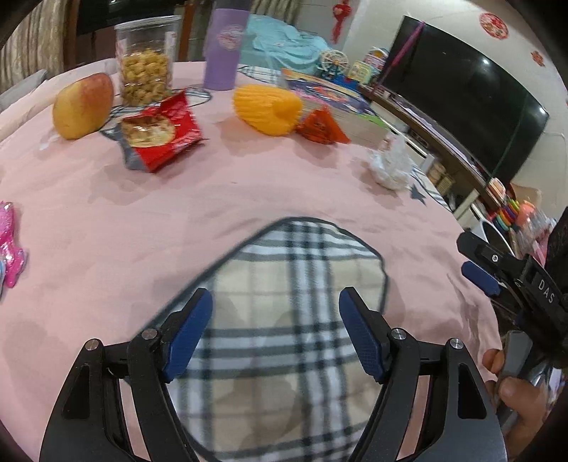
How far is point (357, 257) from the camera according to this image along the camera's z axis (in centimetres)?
16.4

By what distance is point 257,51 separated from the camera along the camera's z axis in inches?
49.99

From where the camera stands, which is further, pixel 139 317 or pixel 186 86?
pixel 186 86

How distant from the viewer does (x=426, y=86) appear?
3.077 feet

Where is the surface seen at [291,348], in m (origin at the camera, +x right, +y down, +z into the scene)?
(0.010, 0.065, 0.113)

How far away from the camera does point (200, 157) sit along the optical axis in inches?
7.47

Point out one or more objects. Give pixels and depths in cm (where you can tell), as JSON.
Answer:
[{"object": "apple", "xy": [83, 105]}, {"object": "crumpled white paper", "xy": [389, 165], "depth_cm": 22.7}, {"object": "red snack wrapper", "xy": [162, 133], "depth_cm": 15.1}, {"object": "picture book", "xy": [337, 101], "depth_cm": 29.6}, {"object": "orange wrapper", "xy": [321, 126], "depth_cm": 24.6}, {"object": "pink tablecloth", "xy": [249, 185], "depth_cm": 18.2}]

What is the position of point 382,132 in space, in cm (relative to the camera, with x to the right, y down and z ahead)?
(17.6, -16.7, 29.9)

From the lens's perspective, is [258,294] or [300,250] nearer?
[258,294]

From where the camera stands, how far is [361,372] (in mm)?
111

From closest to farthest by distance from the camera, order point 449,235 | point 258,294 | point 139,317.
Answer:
point 139,317 → point 258,294 → point 449,235

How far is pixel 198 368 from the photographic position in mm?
94

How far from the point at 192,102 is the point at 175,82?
13.2 centimetres

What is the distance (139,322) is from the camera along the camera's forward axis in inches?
3.88

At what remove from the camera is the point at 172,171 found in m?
0.170

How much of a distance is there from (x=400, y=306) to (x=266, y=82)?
0.494 meters

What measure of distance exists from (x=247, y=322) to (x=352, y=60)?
6.985ft
